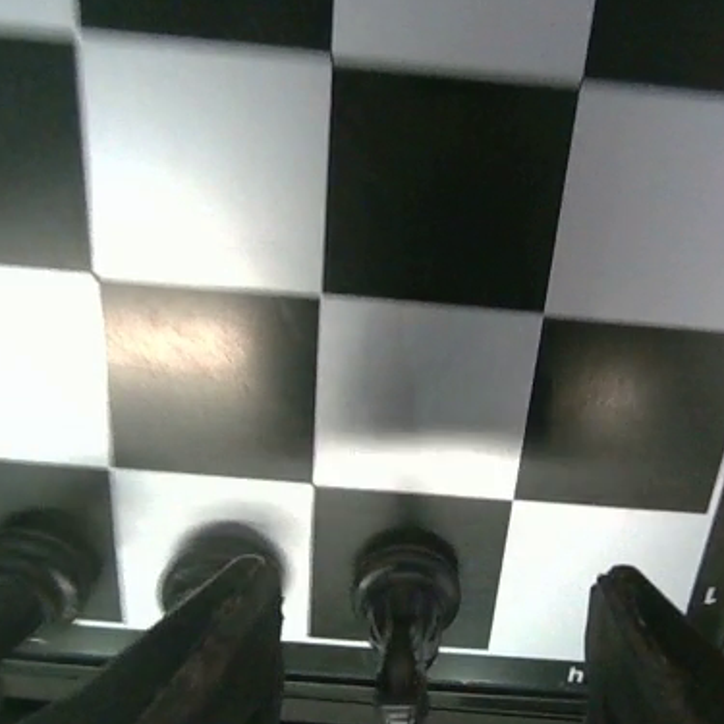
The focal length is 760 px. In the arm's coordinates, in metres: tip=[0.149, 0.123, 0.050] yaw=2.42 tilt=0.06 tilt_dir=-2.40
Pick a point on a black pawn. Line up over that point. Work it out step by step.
Black pawn: at (408, 595)
Spot straight below the gripper: (442, 492)
Error right in the image ≈ -0.005 m
Error up in the image ≈ -0.012 m
Image right, in the arm's axes = (cos(yaw), sin(yaw)) = (cos(2.42), sin(2.42)) = (-0.751, 0.661)
Image up, in the arm's axes = (-sin(yaw), cos(yaw)) = (-0.661, -0.751)
Move = error right · image right + error up · image up = -0.005 · (-0.751, 0.661) + (-0.012) · (-0.661, -0.751) = (0.012, 0.006) m
New position = tip + move = (0.149, 0.123) + (0.012, 0.006) = (0.161, 0.129) m
Distance to move = √(0.012² + 0.006²) = 0.013 m
Already lined up (within 0.02 m)? 0.013 < 0.02, so yes
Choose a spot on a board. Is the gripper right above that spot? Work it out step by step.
Board: at (323, 213)
Spot straight below the gripper: (442, 492)
Error right in the image ≈ -0.016 m
Error up in the image ≈ 0.045 m
Image right, in the arm's axes = (cos(yaw), sin(yaw)) = (cos(2.42), sin(2.42)) = (-0.751, 0.661)
Image up, in the arm's axes = (-sin(yaw), cos(yaw)) = (-0.661, -0.751)
Move = error right · image right + error up · image up = -0.016 · (-0.751, 0.661) + 0.045 · (-0.661, -0.751) = (-0.018, -0.044) m
New position = tip + move = (0.149, 0.123) + (-0.018, -0.044) = (0.131, 0.079) m
Distance to move = √((-0.018)² + (-0.044)²) = 0.048 m
Lined up (within 0.02 m)? 0.048 ≥ 0.02, so no
